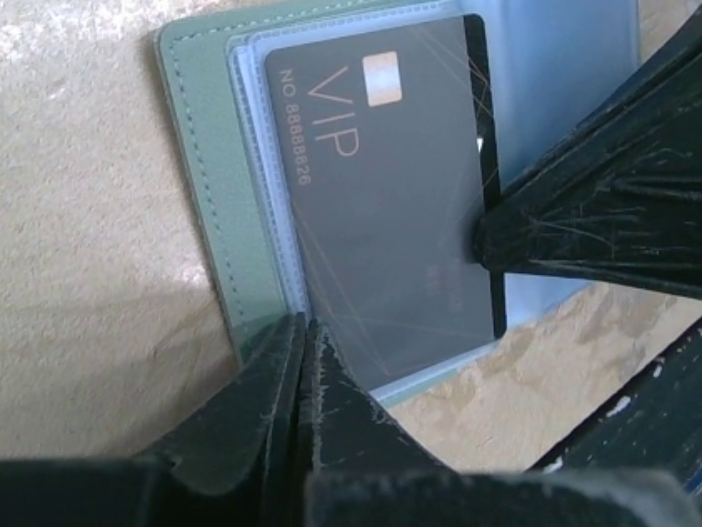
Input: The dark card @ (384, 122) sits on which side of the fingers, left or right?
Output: Right.
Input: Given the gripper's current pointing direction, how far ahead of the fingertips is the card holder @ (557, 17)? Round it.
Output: 8 centimeters.
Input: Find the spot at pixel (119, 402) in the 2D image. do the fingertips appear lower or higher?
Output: Higher.
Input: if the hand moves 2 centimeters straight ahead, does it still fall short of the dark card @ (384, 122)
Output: Yes.
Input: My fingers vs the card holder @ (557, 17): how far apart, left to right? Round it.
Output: 7 centimeters right.
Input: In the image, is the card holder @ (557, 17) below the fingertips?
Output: No.
